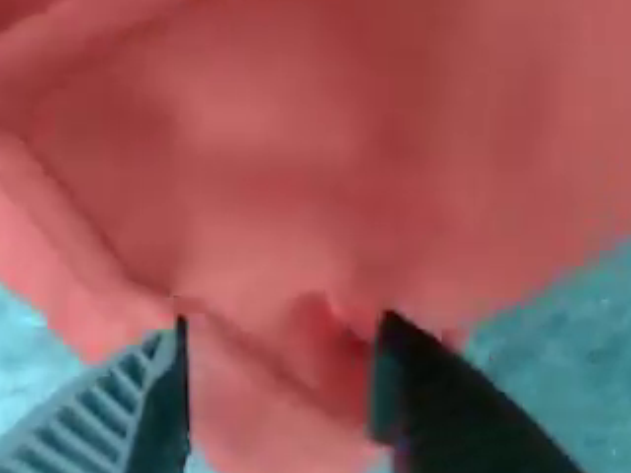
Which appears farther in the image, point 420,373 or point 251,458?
point 251,458

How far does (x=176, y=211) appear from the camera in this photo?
146 mm

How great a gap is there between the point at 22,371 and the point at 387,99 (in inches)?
3.14

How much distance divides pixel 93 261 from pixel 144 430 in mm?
44

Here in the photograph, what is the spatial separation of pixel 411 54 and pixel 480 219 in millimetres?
32

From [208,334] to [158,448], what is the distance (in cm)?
3.9

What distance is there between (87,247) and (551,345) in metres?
0.09

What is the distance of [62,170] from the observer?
14.1 cm

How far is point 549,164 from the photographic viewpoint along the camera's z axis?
150 mm

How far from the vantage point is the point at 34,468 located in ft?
0.32

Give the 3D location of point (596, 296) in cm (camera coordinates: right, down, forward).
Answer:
(5.0, 1.1, 16.7)

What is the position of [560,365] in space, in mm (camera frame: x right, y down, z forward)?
(46, 24, 175)

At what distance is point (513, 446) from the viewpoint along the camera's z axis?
0.341 ft

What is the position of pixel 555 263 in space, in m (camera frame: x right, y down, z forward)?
(0.042, 0.005, 0.160)

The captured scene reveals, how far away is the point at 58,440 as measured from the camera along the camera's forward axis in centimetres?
10.3

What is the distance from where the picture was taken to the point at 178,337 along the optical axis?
129mm

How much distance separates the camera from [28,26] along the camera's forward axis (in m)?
0.13

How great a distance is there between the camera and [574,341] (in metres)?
0.17

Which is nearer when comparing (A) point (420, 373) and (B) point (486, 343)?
(A) point (420, 373)

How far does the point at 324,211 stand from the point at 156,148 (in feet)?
0.10
